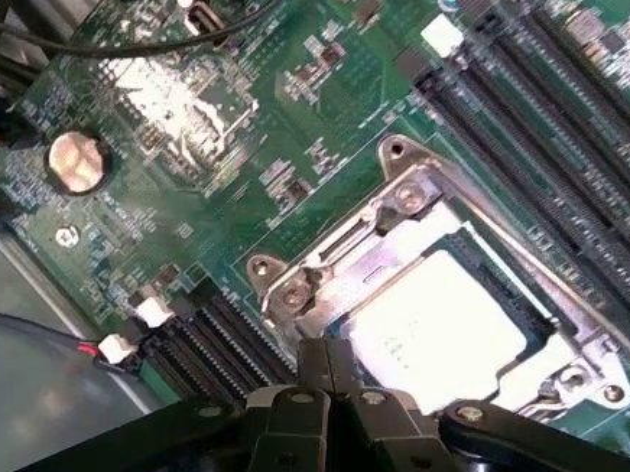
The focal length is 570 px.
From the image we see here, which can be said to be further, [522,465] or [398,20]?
[398,20]

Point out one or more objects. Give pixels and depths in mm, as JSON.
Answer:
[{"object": "small silvery-grey square cpu", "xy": [444, 321], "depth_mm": 168}]

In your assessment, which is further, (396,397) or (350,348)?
(350,348)

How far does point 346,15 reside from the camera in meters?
0.159

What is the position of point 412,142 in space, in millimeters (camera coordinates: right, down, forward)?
(28, -27, 164)

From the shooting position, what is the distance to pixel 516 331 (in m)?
0.166

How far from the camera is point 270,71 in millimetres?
166

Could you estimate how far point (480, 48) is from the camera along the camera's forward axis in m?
0.148

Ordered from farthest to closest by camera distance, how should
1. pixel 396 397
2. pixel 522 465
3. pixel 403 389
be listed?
pixel 403 389, pixel 396 397, pixel 522 465

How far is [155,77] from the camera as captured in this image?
0.173 meters

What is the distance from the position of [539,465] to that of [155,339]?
12.2 centimetres

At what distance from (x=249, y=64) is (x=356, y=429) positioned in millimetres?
109

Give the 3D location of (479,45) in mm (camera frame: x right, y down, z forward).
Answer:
(42, -49, 146)

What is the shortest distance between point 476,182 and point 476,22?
45 mm

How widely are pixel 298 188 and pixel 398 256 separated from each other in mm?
36

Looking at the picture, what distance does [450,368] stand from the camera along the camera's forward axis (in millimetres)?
171

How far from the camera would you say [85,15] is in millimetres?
186

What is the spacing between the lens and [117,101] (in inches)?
6.99
